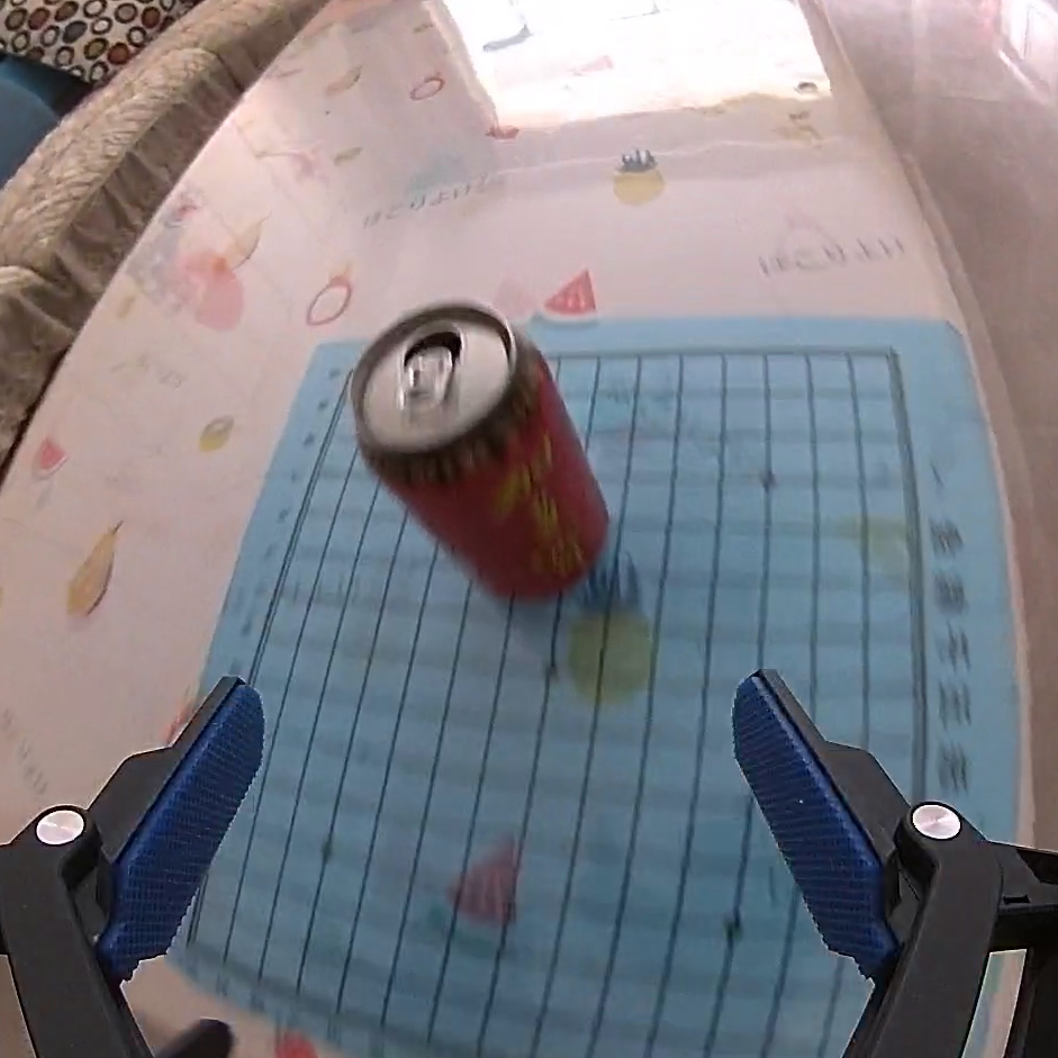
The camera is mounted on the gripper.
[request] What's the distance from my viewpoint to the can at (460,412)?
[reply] 19.0 cm
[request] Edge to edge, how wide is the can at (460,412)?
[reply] 5.7 cm
